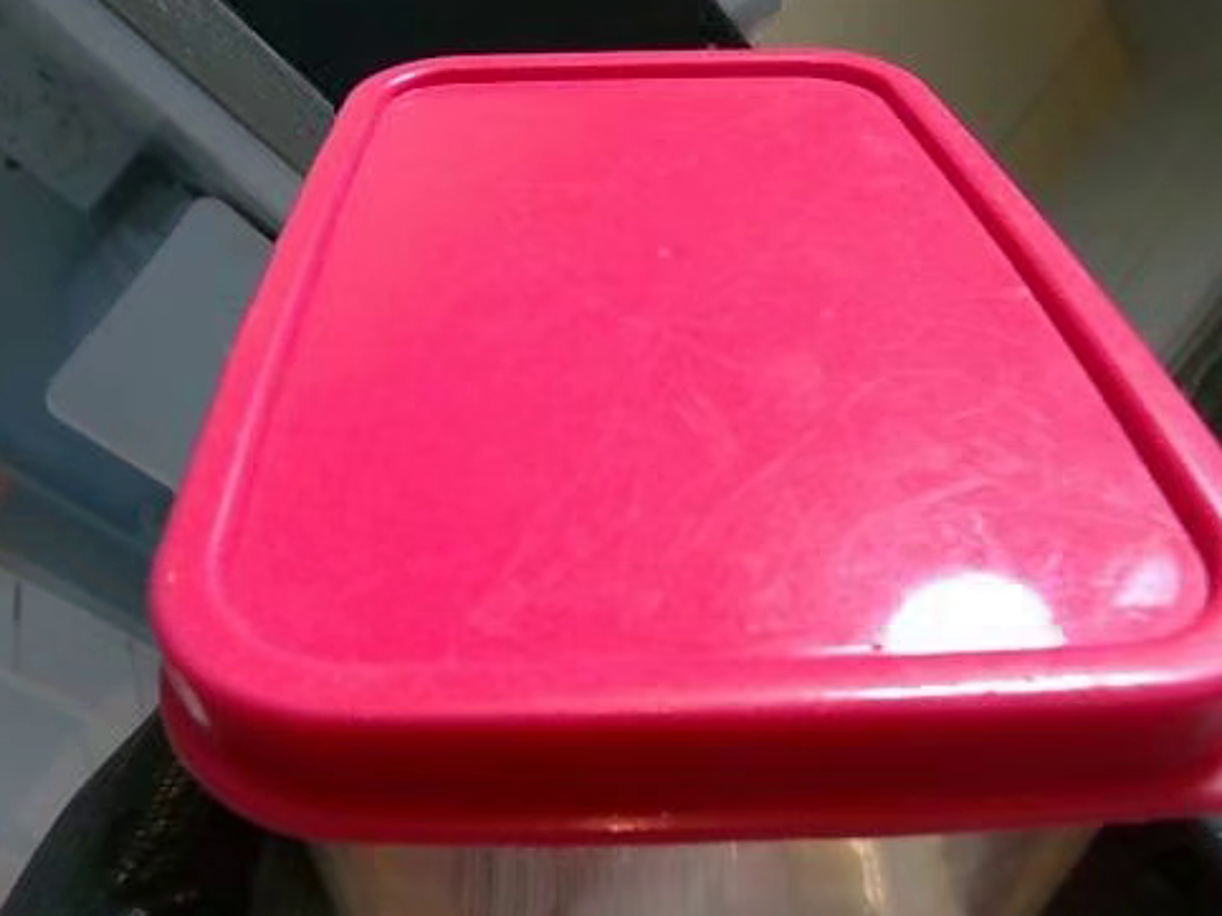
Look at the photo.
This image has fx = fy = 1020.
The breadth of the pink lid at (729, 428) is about 59 millimeters.
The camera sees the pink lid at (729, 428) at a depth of 61 millimeters.
